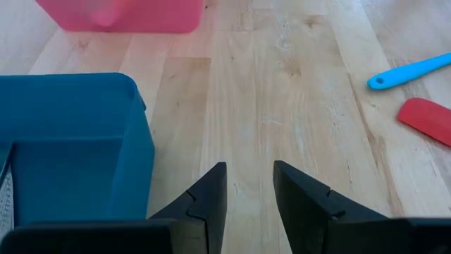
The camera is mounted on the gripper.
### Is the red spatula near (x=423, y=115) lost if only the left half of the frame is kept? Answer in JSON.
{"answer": "yes"}

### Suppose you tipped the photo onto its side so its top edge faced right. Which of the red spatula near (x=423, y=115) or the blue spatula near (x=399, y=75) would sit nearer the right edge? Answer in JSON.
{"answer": "the blue spatula"}

